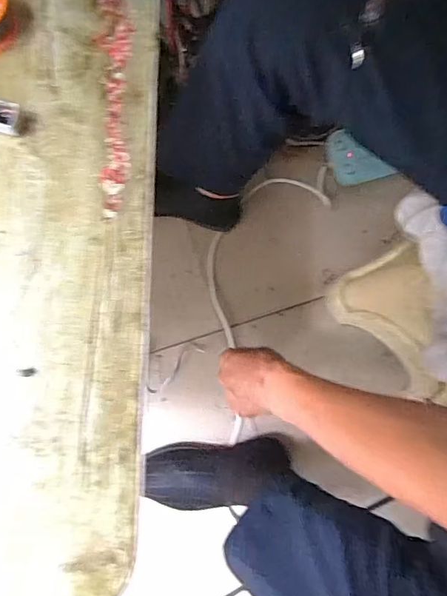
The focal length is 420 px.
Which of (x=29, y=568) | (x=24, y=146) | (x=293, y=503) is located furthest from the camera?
(x=293, y=503)

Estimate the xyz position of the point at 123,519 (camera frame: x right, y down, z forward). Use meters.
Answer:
(-0.070, 0.149, 0.290)

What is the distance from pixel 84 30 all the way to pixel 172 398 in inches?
23.20

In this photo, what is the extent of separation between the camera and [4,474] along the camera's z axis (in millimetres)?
282

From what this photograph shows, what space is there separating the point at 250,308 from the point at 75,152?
53.6 centimetres

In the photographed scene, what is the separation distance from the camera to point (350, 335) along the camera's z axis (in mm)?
819

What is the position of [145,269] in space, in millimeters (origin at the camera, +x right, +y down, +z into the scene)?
(-60, -23, 310)

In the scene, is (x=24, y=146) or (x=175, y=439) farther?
(x=175, y=439)

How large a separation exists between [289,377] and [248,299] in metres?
0.351

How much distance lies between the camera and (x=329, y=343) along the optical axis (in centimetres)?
81.1

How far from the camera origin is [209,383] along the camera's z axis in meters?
0.770

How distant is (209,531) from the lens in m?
0.810

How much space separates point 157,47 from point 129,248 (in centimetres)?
17.6

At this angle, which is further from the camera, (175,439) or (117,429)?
(175,439)

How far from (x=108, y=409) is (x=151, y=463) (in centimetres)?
44.1

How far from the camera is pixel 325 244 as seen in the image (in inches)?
33.53

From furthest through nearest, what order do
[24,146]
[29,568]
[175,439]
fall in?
1. [175,439]
2. [24,146]
3. [29,568]

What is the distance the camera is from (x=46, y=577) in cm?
27.7

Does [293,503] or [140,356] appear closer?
[140,356]

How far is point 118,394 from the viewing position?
0.297m

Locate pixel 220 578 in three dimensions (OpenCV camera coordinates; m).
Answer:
(-0.012, 0.477, 0.763)

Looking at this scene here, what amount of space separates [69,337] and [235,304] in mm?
521

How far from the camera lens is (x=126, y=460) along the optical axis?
11.53 inches
